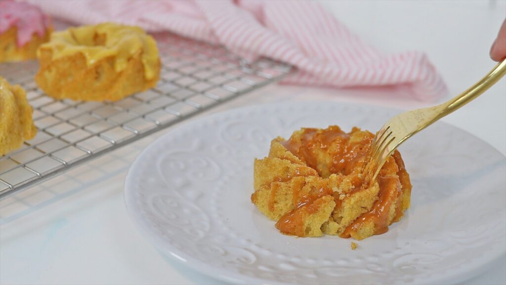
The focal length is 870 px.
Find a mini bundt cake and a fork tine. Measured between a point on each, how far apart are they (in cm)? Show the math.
Mini bundt cake: pixel (328, 185), depth ~ 48.7 cm
Fork tine: pixel (381, 158), depth ~ 48.9 cm
Gap in the image plane ~ 3.3 cm
Depth gap = 48.9 - 48.7 = 0.2 cm
Distance = sqrt(gap in the image plane**2 + depth gap**2) = sqrt(3.3**2 + 0.2**2) = 3.3 cm
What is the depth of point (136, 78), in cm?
65.4
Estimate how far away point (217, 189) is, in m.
0.533
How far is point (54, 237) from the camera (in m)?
0.505
